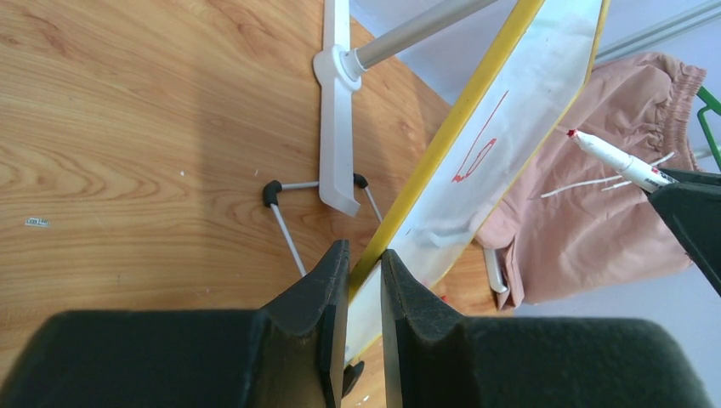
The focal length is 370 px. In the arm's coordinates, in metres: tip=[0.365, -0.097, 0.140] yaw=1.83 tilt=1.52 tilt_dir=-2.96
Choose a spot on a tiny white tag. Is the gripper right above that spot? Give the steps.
Tiny white tag: pixel (33, 221)
Spot straight below the gripper: (365, 253)
Gap right in the image ≈ -0.087 m
Gap up in the image ≈ 0.018 m
Image right, in the arm's axes = (cos(yaw), sin(yaw)) = (cos(1.83), sin(1.83)) = (-0.256, 0.967)
Image up, in the arm's axes = (-sin(yaw), cos(yaw)) = (-0.967, -0.256)
Move = gap right · image right + gap up · image up = -0.087 · (-0.256, 0.967) + 0.018 · (-0.967, -0.256) = (0.005, -0.089) m
Goal = tip + move = (0.365, -0.097) + (0.005, -0.089) = (0.370, -0.186) m
Distance to move = √(0.005² + (-0.089)²) = 0.089 m
Lined up (within 0.02 m)? 0.089 ≥ 0.02, so no
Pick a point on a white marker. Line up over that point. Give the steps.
White marker: pixel (629, 166)
Spot straight below the gripper: (365, 253)
Gap right in the image ≈ 0.067 m
Gap up in the image ≈ 0.043 m
Image right, in the arm's axes = (cos(yaw), sin(yaw)) = (cos(1.83), sin(1.83)) = (-0.256, 0.967)
Image up, in the arm's axes = (-sin(yaw), cos(yaw)) = (-0.967, -0.256)
Move = gap right · image right + gap up · image up = 0.067 · (-0.256, 0.967) + 0.043 · (-0.967, -0.256) = (-0.059, 0.054) m
Goal = tip + move = (0.365, -0.097) + (-0.059, 0.054) = (0.306, -0.043) m
Distance to move = √((-0.059)² + 0.054²) = 0.080 m
Lined up already (within 0.02 m)? 0.080 ≥ 0.02, so no
